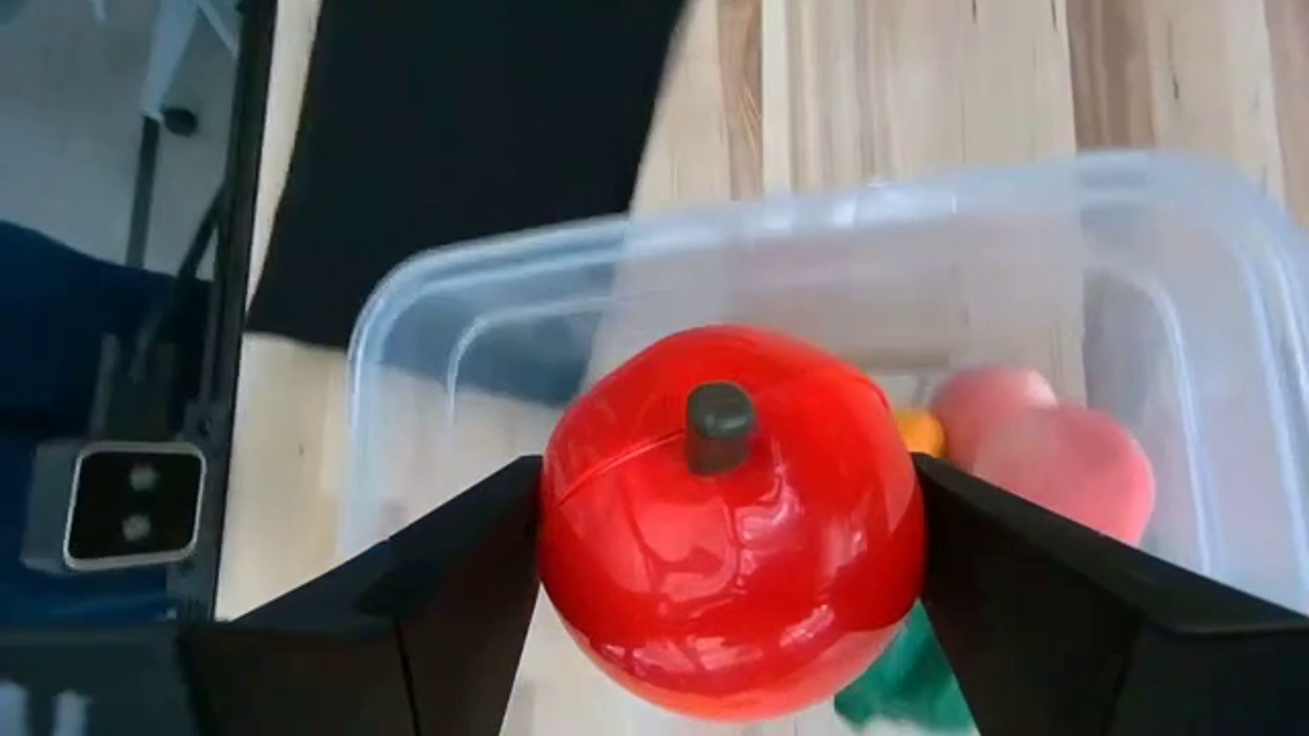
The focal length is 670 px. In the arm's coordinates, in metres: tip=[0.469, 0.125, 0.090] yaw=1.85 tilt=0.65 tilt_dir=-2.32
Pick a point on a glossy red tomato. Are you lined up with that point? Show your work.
Glossy red tomato: at (733, 538)
Where the gripper would land if lowered straight down: (729, 483)
Gap right in the image ≈ 0.008 m
Gap up in the image ≈ -0.008 m
Image right, in the arm's axes = (cos(yaw), sin(yaw)) = (cos(1.85), sin(1.85)) = (-0.276, 0.961)
Image up, in the arm's axes = (-sin(yaw), cos(yaw)) = (-0.961, -0.276)
Move = gap right * image right + gap up * image up = 0.008 * (-0.276, 0.961) + (-0.008) * (-0.961, -0.276) = (0.005, 0.010) m
Target = tip + move = (0.469, 0.125) + (0.005, 0.010) = (0.474, 0.135) m
Distance to move = sqrt(0.005^2 + 0.010^2) = 0.011 m
Lined up (within 0.02 m)? 0.011 < 0.02, so yes
